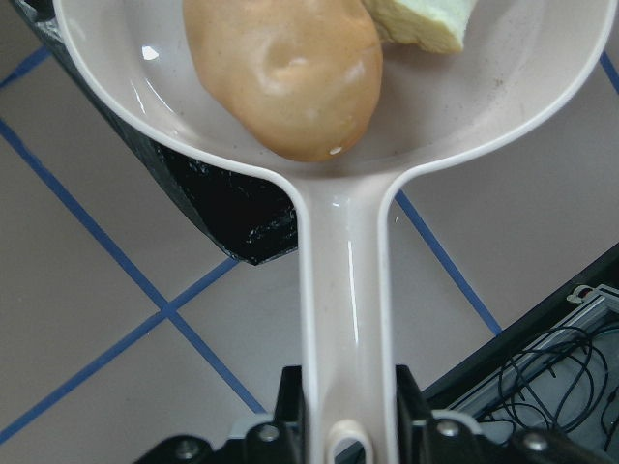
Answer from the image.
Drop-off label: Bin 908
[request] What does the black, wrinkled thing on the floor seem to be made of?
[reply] It seems to be made of thin, shiny plastic.
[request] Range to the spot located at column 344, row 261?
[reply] It's about 0.141 m away.
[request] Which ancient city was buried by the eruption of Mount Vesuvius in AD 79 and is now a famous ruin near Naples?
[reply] The city was Pompeii.
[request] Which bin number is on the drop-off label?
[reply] The label says bin 908.
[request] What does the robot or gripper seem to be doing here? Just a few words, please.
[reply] Carrying items in a scoop
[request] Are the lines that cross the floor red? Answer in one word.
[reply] No
